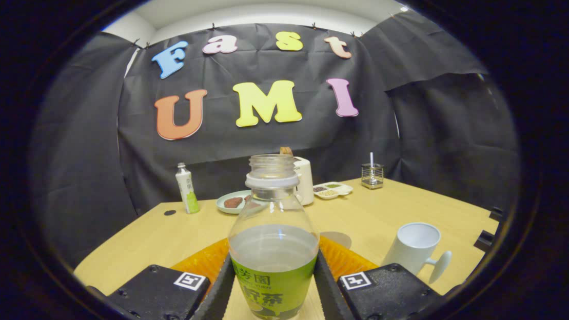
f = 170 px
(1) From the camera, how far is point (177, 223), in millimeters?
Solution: 411 millimeters from the camera.
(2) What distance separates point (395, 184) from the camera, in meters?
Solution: The camera is 0.639 meters from point (395, 184).
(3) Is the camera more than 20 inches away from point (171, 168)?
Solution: Yes
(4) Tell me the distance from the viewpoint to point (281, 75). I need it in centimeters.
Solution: Roughly 85.2 centimeters from the viewpoint.
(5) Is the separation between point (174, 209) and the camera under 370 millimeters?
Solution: No
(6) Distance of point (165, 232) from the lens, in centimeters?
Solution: 33.7 centimeters from the camera.
